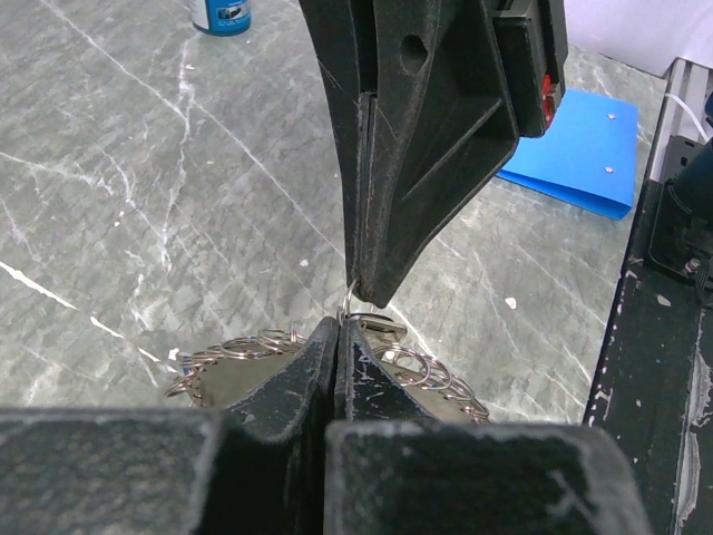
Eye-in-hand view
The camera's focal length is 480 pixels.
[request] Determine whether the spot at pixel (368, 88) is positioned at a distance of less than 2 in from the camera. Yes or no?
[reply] no
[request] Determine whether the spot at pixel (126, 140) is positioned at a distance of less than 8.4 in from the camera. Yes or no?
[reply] no
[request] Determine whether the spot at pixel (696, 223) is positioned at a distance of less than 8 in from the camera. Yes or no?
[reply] no
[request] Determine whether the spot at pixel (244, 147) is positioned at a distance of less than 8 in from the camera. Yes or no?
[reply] no
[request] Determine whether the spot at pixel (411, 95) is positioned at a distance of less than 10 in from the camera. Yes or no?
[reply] yes
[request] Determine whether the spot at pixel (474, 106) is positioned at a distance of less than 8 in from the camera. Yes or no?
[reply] yes
